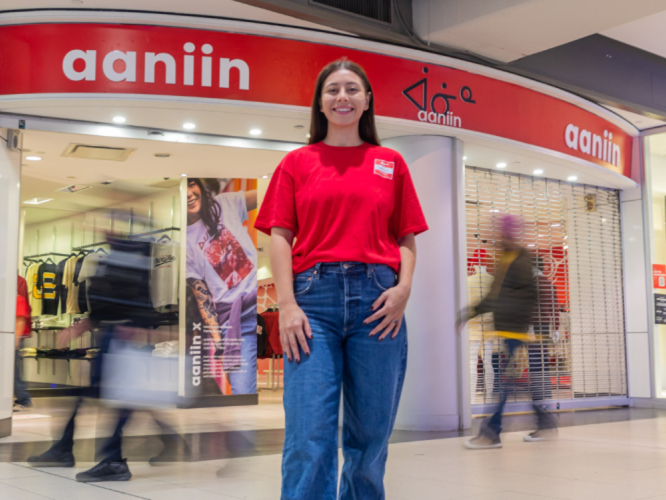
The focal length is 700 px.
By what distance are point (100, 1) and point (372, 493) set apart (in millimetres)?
4297

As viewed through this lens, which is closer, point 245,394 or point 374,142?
point 374,142

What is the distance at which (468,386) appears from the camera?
20.2 feet

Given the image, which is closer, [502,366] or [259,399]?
[502,366]

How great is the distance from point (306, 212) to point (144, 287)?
2249 millimetres

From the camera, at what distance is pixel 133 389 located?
3869 millimetres

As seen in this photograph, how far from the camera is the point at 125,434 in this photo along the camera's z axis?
17.3 ft

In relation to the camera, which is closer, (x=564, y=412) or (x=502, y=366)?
(x=502, y=366)

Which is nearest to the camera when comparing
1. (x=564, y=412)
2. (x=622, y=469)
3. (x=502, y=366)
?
(x=622, y=469)

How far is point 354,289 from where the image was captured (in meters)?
1.75

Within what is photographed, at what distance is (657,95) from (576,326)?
275 centimetres

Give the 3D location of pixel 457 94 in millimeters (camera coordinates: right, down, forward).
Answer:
(1083, -1360, 6129)

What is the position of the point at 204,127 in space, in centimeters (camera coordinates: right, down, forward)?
(-103, -99, 565)

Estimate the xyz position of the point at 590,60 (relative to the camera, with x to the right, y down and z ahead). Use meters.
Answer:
(2.50, -1.84, 6.82)

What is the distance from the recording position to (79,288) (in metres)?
4.08

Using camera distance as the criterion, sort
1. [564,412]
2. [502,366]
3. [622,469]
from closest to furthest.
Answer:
[622,469] < [502,366] < [564,412]

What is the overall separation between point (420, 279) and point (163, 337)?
3196mm

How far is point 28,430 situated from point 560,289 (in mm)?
5871

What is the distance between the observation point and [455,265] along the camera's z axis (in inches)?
242

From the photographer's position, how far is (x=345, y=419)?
72.6 inches

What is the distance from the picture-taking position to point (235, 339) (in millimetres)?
7664

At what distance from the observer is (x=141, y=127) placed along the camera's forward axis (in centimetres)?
558

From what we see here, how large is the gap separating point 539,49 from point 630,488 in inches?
148
